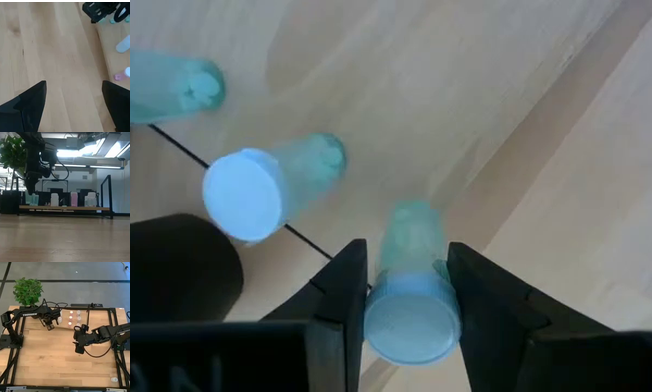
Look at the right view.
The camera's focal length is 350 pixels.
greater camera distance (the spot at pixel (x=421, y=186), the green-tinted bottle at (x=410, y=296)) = spot at pixel (x=421, y=186)
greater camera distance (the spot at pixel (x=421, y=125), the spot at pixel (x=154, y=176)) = spot at pixel (x=154, y=176)
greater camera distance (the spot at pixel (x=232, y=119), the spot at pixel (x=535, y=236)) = spot at pixel (x=535, y=236)
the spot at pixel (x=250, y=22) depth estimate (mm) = 143
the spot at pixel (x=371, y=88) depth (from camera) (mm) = 142
